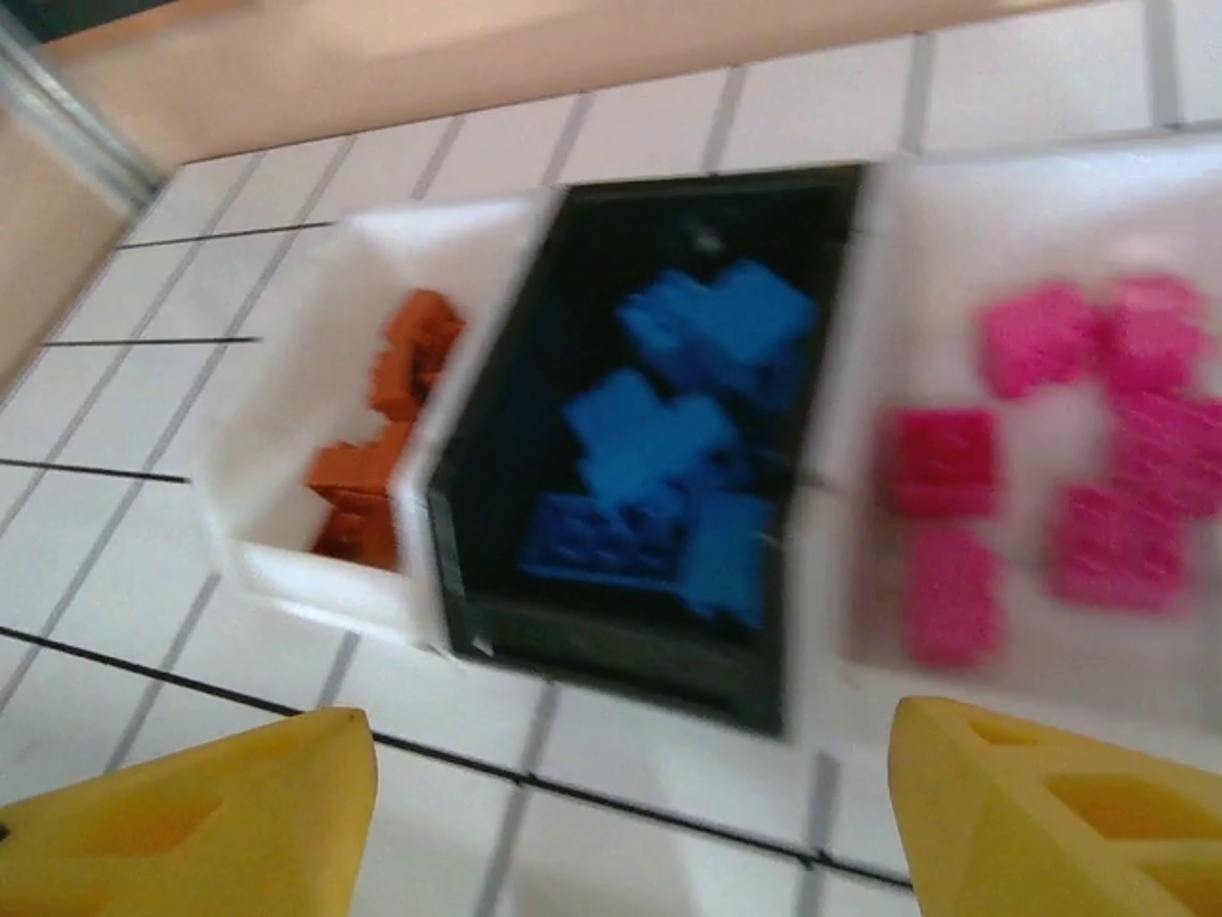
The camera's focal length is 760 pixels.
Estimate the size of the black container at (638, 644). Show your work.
Real size ≈ 18.1 cm
Opposite edges: (593, 684), (668, 180)
Apparent size = √((668 − 593)² + (684 − 180)²) = 510 px
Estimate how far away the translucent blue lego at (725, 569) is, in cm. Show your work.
Real size ≈ 4.1 cm
Opposite edges: (716, 615), (741, 494)
Apparent size = √((741 − 716)² + (615 − 494)²) = 124 px
Depth = focal length × real size / apparent size = 760 × 4.1 / 124 = 25.1 cm
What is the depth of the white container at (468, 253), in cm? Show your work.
Real size ≈ 18.1 cm
Opposite edges: (305, 615), (405, 209)
Apparent size = √((405 − 305)² + (615 − 209)²) = 418 px
Depth = focal length × real size / apparent size = 760 × 18.1 / 418 = 32.9 cm
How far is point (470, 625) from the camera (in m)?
0.254
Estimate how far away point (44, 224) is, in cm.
62.8
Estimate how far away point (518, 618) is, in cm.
24.6
